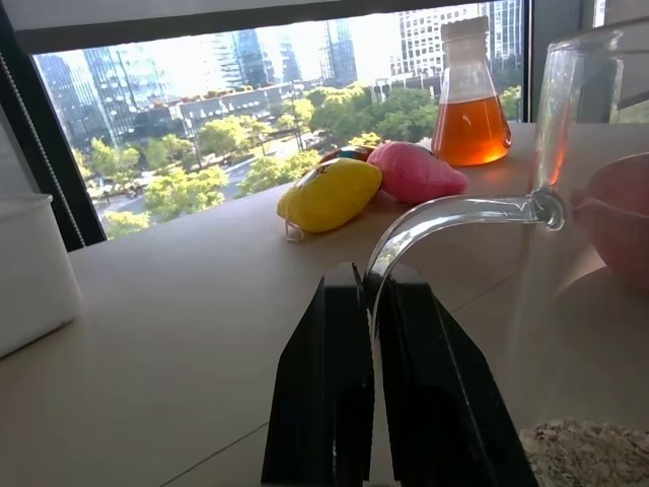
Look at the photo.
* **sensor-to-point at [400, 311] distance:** 3in
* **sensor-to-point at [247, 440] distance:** 8in
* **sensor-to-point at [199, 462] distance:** 7in
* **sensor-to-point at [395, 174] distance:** 16in
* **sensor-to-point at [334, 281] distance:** 3in
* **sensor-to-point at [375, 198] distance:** 18in
